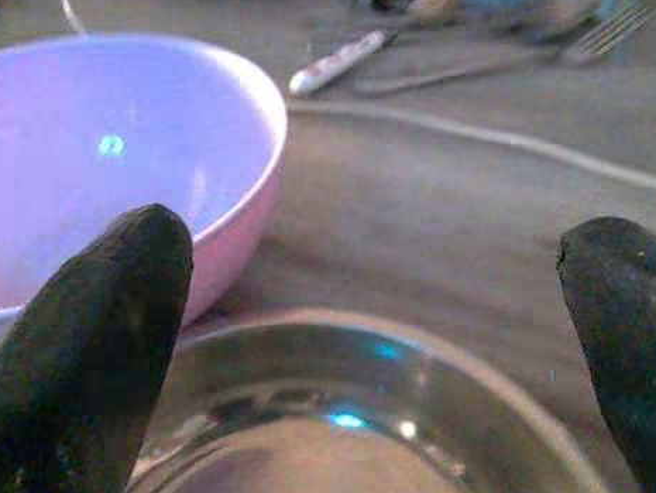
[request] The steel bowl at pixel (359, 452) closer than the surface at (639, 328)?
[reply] No.
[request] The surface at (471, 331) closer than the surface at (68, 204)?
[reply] Yes.
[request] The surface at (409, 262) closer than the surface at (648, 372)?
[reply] No.
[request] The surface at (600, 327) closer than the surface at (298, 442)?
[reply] Yes.
